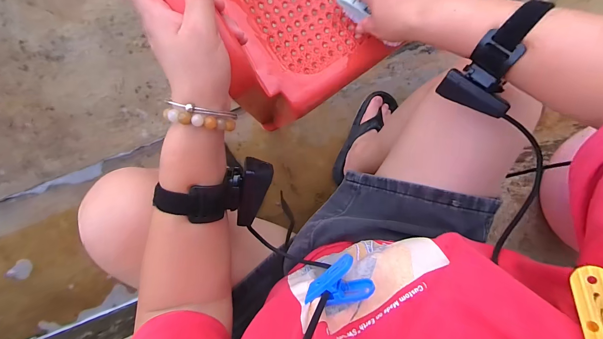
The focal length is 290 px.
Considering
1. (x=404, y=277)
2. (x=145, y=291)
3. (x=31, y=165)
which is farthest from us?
(x=31, y=165)

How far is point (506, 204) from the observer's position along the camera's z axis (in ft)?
2.063

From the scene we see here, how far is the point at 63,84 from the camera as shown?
0.654m

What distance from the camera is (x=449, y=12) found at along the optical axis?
0.272m

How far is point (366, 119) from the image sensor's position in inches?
28.26

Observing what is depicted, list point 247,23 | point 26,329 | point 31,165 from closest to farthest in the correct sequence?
point 247,23 < point 31,165 < point 26,329

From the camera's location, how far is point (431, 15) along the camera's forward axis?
28.5 centimetres

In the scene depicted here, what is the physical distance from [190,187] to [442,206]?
31.5 cm

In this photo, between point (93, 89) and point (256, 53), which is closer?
point (256, 53)

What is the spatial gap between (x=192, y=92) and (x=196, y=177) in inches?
2.77

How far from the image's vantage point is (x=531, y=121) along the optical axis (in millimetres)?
360

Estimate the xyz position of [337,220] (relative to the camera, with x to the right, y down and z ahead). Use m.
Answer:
(0.051, 0.072, 0.404)

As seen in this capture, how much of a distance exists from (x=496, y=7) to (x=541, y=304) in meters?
0.239

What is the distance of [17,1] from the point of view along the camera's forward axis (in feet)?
2.064

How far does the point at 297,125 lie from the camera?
748 millimetres

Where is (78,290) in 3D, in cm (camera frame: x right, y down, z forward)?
(-58.1, 31.7, 75.4)

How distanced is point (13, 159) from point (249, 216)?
28.36 inches

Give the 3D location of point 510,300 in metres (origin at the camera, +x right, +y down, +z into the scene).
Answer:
(0.121, 0.075, 0.166)

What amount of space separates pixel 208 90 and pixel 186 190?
0.283ft

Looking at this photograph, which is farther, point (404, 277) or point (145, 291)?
point (145, 291)

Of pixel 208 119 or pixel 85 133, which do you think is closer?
pixel 208 119

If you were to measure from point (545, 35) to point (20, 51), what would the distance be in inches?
38.00

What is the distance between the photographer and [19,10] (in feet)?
2.092
